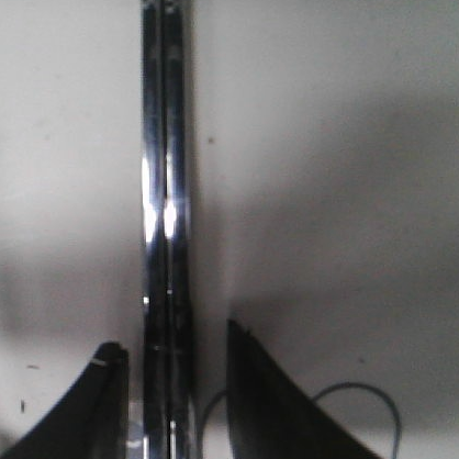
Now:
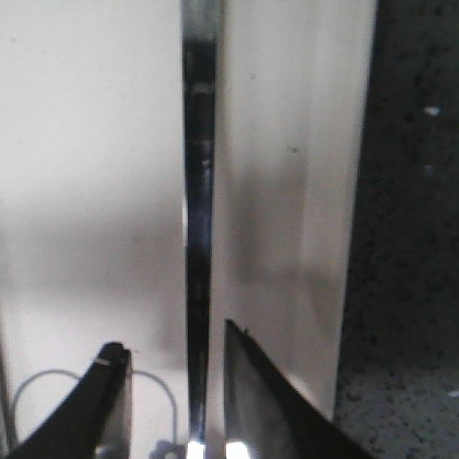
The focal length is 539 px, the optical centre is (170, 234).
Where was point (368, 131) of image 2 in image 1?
out of view
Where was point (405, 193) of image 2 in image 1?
out of view
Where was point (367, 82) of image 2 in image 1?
out of view
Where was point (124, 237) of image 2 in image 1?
[369, 227]
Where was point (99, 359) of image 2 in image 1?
on the gripper
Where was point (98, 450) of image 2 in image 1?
on the gripper
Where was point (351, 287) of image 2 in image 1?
out of view
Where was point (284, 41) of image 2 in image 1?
out of view
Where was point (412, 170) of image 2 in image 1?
out of view
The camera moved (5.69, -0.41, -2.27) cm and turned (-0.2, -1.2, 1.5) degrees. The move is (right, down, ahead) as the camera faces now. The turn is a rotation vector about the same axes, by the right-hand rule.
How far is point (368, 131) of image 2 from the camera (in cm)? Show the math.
In image 1: out of view, so can't triangulate
Estimated depth ≈ 12.8 cm
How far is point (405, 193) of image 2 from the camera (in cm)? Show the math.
In image 1: out of view, so can't triangulate
Estimated depth ≈ 13.2 cm
